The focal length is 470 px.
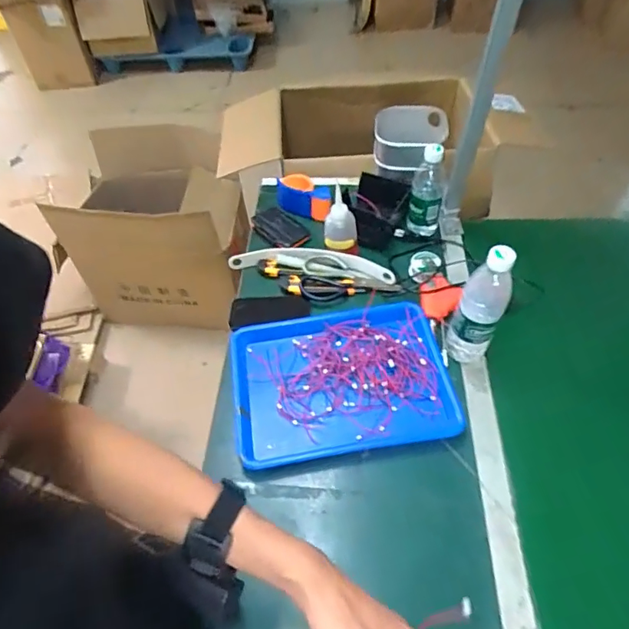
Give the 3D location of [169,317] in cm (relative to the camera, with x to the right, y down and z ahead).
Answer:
(-51.9, 1.0, 168.8)

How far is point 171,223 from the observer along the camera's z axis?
128.3 cm

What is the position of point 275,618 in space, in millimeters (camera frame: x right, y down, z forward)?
(-55, 436, 678)

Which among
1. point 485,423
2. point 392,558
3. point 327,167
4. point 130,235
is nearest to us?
point 392,558

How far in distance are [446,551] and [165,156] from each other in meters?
1.513

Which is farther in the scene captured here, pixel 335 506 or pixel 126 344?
pixel 126 344

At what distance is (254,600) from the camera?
693 mm

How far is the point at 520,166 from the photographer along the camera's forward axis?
123.8cm

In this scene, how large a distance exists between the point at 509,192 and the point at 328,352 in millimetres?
847

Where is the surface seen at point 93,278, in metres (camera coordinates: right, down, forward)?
(-0.715, -0.118, 1.528)

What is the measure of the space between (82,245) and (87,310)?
383 mm

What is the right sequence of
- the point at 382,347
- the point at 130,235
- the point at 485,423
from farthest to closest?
1. the point at 130,235
2. the point at 382,347
3. the point at 485,423

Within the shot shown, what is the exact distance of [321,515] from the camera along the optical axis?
0.648 meters

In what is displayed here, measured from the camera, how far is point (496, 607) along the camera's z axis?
57.0 centimetres

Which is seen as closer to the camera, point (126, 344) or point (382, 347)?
point (382, 347)

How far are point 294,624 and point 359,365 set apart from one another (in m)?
0.383

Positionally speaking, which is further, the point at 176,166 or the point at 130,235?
the point at 176,166

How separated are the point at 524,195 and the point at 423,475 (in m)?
0.977

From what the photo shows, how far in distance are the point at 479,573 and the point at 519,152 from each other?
0.999 metres

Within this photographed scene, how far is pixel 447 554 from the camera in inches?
24.18

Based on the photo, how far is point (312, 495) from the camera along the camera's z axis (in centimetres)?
65.8

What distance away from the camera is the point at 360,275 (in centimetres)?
87.1

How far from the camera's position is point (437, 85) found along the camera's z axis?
133.3 centimetres
